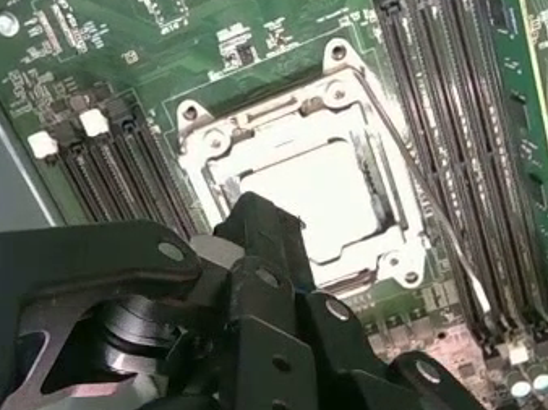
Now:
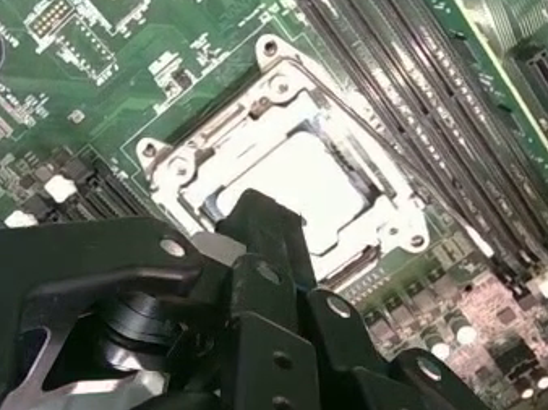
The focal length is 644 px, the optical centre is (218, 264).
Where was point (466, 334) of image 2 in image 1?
hidden
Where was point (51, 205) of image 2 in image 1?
[79, 136]
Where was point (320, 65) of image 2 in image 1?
[379, 84]
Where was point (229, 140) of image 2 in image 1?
[271, 127]
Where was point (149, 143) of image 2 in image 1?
[192, 106]
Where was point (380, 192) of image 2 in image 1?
[394, 221]
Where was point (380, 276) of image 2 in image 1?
[366, 300]
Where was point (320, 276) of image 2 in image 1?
[317, 282]
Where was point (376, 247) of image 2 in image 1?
[373, 272]
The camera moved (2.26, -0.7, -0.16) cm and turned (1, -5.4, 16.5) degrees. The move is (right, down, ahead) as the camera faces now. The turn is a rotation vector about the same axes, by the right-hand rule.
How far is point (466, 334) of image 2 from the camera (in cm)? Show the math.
Same point in image 1: hidden, so can't triangulate
Depth by eye ≈ 26.3 cm
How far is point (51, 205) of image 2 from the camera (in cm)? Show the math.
Same point in image 1: (79, 136)
Lens distortion: small
Corrected for the turn = (79, 136) rotated by (-1, 5.4, -16.5) degrees = (113, 185)
Disparity in x = 113 − 51 = 62 px
Pixels from centre = 113 − 218 = -105 px
Depth = (focal length × move right − pixels from centre × move ahead) ÷ disparity = (644 × 2.26 − (-105) × (-0.16)) ÷ 62 = (1455.44 − 16.8) ÷ 62 = 1438.64 ÷ 62 = 23.2 cm
